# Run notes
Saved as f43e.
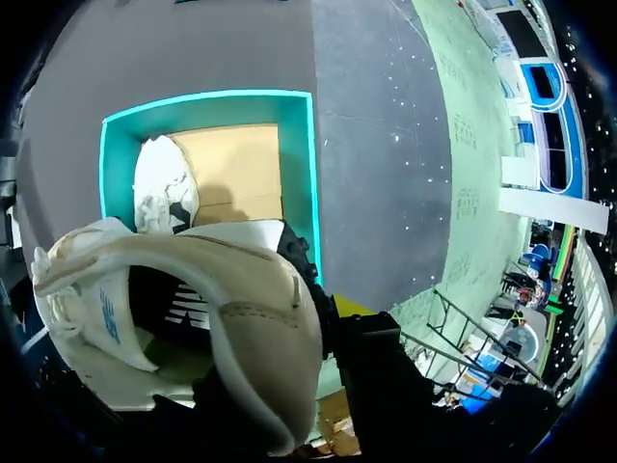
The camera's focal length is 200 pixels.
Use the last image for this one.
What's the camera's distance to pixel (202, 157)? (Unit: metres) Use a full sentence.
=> The distance between the camera and pixel (202, 157) comes out to 0.319 meters.
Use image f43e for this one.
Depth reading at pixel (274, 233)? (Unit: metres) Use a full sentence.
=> Judging by eye, pixel (274, 233) is 0.126 meters from the camera.
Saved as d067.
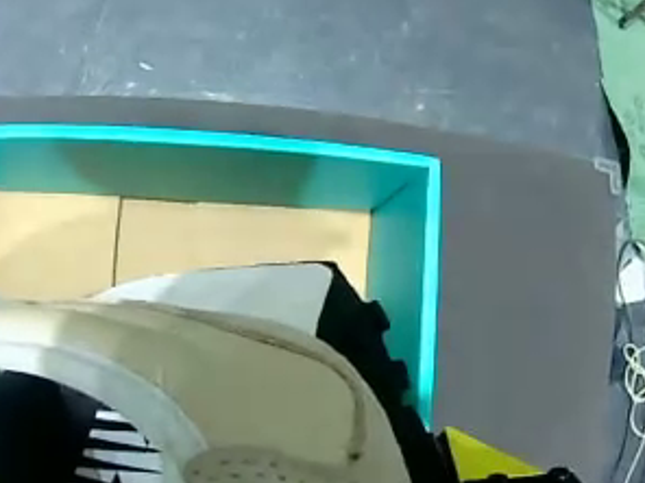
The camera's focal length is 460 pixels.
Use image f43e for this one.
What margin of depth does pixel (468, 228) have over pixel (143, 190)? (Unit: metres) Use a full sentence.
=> With pixel (143, 190) set to zero depth, pixel (468, 228) sits at 1.984 meters.
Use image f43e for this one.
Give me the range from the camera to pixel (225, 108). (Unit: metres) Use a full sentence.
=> Pixel (225, 108) is at a depth of 0.244 meters.
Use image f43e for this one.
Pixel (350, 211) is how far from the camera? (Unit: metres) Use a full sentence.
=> The camera depth at pixel (350, 211) is 1.323 meters.
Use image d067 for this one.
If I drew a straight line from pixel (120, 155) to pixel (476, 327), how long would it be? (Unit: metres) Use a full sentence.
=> A string stretched from pixel (120, 155) to pixel (476, 327) would measure 0.327 meters.
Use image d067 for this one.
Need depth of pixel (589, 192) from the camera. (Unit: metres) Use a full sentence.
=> The camera is separated from pixel (589, 192) by 0.435 meters.
